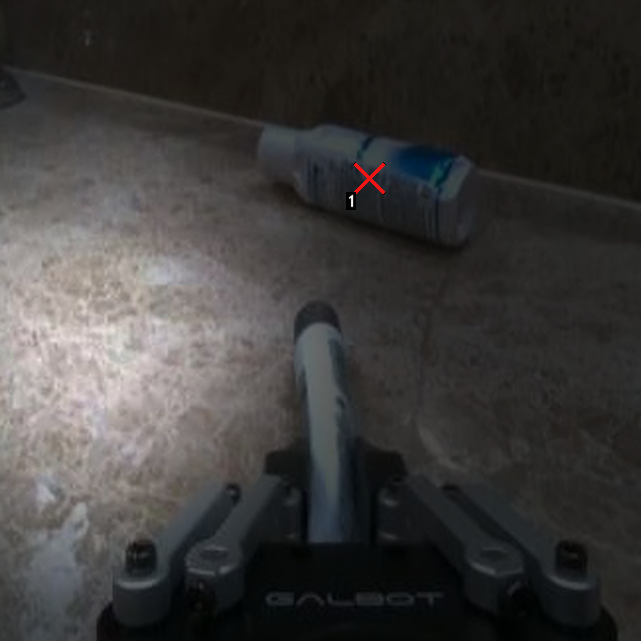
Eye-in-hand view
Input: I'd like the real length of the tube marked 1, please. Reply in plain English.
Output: I'd put the tube marked 1 at 14.2 centimeters.
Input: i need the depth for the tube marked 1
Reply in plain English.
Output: Looks like 36.5 centimeters.
